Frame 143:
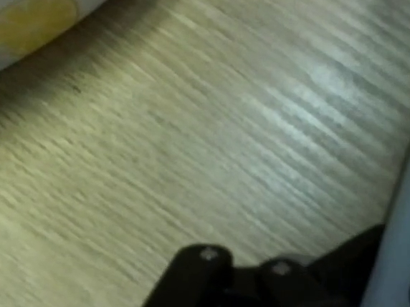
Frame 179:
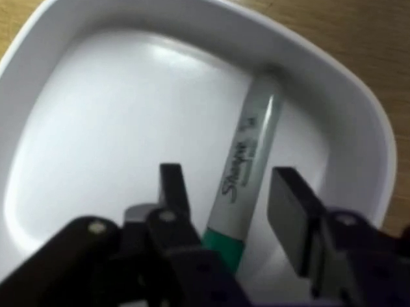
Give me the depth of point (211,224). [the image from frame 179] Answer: around 25.7 centimetres
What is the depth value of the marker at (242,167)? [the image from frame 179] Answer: around 25.3 centimetres
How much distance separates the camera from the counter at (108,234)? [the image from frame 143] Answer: around 17.2 centimetres
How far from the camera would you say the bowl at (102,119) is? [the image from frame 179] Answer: around 25.5 centimetres
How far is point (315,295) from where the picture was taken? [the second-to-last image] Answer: around 10.7 centimetres
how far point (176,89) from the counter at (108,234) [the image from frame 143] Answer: around 5.2 centimetres
